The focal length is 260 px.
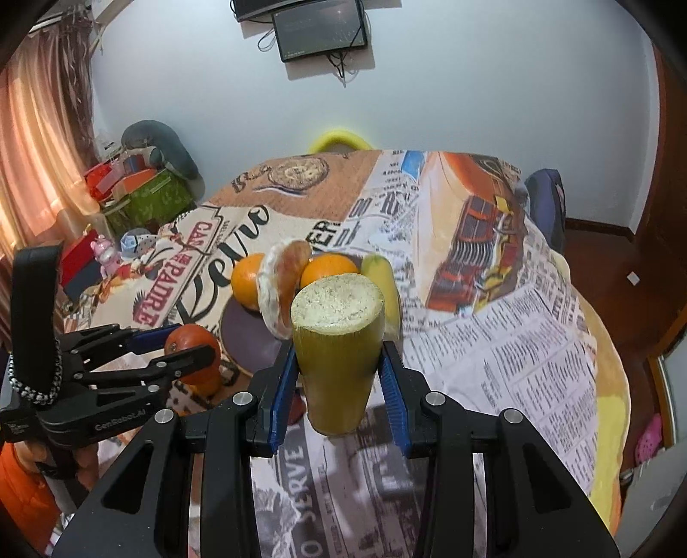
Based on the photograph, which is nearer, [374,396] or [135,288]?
[374,396]

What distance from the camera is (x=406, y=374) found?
0.092 m

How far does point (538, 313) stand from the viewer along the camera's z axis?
22.8cm

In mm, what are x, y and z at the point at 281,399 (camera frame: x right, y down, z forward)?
(-18, 38, 80)

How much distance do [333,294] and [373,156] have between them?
54.5cm

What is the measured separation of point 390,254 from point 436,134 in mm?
1076

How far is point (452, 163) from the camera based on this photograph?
454mm

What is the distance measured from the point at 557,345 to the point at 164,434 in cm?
30.5

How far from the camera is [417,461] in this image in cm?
16.3

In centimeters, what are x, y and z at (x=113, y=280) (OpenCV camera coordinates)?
(-40.3, -0.7, 35.7)

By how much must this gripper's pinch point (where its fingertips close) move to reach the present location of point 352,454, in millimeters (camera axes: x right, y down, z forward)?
(12, 97, 48)

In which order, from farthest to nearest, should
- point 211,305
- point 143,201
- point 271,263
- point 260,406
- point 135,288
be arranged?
point 143,201, point 135,288, point 211,305, point 271,263, point 260,406

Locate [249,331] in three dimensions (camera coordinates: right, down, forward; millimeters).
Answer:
(-94, 51, 276)

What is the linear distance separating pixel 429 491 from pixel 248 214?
478mm

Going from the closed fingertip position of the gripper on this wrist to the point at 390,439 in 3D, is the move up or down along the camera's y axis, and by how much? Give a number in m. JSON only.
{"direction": "down", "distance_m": 0.087}

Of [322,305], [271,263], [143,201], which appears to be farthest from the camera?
[143,201]

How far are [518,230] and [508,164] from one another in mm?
303

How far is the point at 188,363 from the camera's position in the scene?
0.508ft

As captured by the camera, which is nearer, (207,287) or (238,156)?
(207,287)

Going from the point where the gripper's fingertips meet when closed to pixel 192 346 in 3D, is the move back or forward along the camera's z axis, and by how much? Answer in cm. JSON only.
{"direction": "forward", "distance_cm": 4.7}

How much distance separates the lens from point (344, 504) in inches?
5.76

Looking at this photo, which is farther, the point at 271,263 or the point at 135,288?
the point at 135,288

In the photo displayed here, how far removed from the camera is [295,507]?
14.5 centimetres

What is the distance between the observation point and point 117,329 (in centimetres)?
17.1

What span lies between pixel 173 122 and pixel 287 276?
161.6cm

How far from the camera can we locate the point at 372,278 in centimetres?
25.4

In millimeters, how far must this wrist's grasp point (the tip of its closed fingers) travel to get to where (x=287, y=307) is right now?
140
